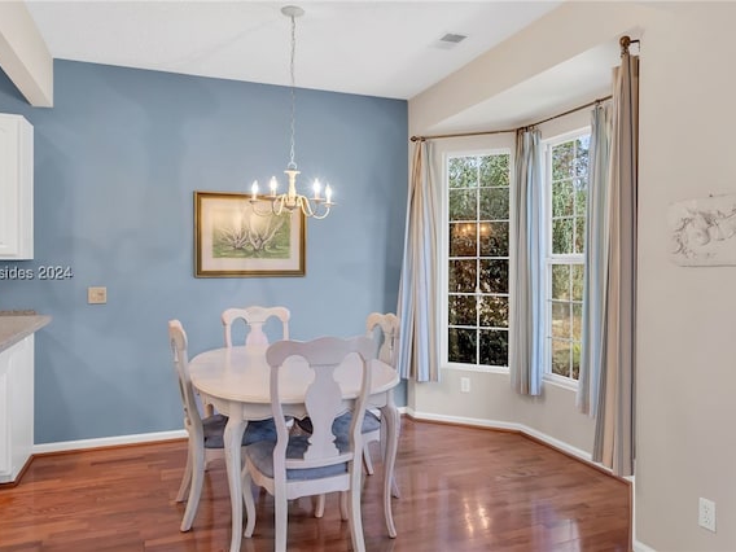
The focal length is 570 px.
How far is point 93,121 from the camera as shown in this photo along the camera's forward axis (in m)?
4.15

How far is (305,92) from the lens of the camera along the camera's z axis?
472 centimetres

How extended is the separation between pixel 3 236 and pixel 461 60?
10.7ft

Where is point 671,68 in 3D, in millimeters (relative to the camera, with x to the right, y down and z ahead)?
(1298, -888, 2395)

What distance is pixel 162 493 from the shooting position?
11.1ft

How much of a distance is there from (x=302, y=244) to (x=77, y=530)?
2543 mm

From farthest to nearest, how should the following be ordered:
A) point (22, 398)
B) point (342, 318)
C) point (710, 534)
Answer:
point (342, 318), point (22, 398), point (710, 534)

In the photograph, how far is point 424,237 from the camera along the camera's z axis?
476cm

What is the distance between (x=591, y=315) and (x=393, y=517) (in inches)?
67.4

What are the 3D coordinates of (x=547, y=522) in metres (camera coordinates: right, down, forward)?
(0.94, 1.29, 2.95)

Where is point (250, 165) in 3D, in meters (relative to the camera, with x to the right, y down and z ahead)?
(-0.93, -0.88, 4.56)

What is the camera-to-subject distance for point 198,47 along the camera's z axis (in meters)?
3.83

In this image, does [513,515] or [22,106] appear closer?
[513,515]

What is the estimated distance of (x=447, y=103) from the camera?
173 inches

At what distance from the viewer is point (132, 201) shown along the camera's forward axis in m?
4.26

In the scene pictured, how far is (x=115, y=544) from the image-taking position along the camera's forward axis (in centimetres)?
277

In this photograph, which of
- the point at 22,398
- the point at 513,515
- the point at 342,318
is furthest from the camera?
the point at 342,318

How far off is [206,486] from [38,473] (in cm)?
117

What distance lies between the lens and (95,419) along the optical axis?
4.19m

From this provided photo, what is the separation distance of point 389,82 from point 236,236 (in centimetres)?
172

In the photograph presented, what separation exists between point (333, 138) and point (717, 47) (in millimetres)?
3117

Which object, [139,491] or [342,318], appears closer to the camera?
[139,491]

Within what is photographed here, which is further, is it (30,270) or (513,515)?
(30,270)
